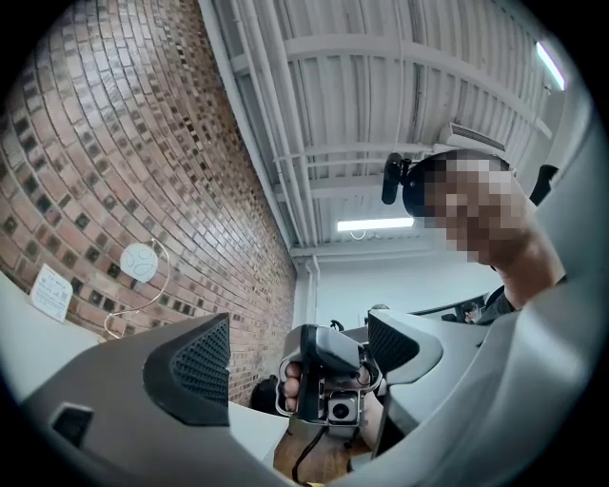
what depth is the spot at column 245, row 303 at
(Unit: feet)
3.8
So how far away from us is the spot at column 294, row 258 in this picture? (Unit: feet)
9.9
nearer the camera? the spot at column 352, row 200 or the spot at column 311, row 248
spot at column 352, row 200
At what distance from the camera does the spot at column 332, row 186 appear? (Unit: feet)
6.4
So how far away from us is the spot at column 383, row 209 in this picture? (Unit: feet)
7.9
Estimate the true distance between the spot at column 352, row 200 and the spot at column 332, row 186. (Unit: feet)
1.9
distance from camera to the spot at column 270, row 258? (Unit: feet)
5.9
